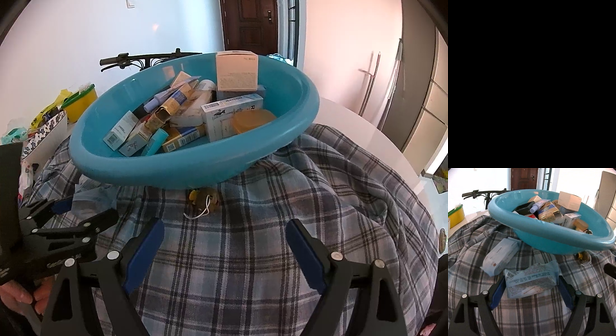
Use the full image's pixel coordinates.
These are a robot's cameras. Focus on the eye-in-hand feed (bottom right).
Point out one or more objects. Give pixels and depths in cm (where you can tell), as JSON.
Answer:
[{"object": "bicycle handlebar", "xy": [480, 193]}, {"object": "green lid", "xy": [452, 212]}, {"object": "white cord", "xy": [590, 260]}, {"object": "plaid cloth", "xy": [467, 271], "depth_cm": 11.3}, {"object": "pale blue pack", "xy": [500, 256], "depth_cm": 13.6}, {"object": "blue basin", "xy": [557, 240], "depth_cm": 7.2}]

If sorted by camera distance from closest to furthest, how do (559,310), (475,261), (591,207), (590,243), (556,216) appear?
(590,243)
(559,310)
(475,261)
(556,216)
(591,207)

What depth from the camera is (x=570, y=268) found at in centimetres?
15.6

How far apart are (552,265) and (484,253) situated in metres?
0.14

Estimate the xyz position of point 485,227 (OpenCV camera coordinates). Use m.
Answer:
(-0.145, -0.078, 0.207)

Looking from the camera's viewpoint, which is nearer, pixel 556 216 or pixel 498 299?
pixel 498 299

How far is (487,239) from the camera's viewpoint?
0.513 ft

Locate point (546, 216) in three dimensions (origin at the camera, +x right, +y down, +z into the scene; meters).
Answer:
(0.033, -0.082, 0.167)

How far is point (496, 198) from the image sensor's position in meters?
0.15

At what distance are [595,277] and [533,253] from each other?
0.16 meters

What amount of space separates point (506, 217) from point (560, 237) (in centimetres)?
6.4

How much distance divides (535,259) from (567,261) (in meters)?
0.07

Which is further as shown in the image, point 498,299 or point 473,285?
point 473,285

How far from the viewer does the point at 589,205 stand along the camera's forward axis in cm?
113.2

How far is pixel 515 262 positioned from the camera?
0.15 metres

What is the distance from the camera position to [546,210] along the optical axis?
7.06 inches

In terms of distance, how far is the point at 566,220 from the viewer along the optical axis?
20.0 cm

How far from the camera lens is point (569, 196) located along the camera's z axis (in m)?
0.18
